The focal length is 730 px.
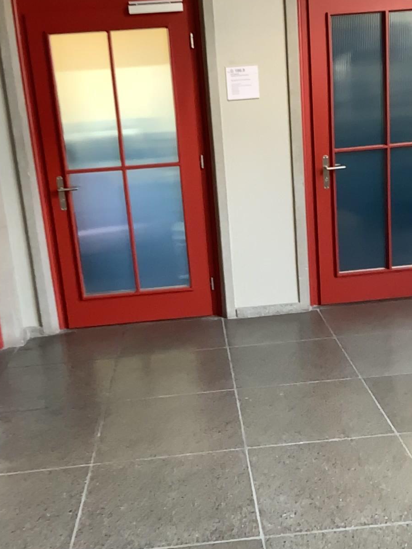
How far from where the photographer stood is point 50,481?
3142 mm

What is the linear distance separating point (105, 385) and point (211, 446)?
1023mm

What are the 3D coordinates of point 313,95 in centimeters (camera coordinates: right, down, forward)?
(72, -121, 491)

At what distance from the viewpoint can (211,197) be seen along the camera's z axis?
4.97m

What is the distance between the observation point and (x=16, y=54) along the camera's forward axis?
4770 mm

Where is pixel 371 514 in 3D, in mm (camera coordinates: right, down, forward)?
(612, 889, 2664)

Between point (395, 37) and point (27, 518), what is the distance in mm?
3734

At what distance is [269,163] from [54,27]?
164 cm

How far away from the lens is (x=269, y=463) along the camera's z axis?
3.10m

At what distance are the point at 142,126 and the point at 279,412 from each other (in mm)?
2296

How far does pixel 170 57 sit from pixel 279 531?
327cm

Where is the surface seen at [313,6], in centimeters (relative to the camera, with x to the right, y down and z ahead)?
(71, -175, 478)

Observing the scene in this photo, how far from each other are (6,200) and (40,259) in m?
0.46

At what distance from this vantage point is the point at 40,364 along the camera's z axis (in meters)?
4.55

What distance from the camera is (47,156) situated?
16.2ft

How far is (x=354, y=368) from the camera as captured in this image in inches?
160

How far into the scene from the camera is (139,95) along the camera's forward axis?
16.1ft

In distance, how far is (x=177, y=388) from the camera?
3.98 meters
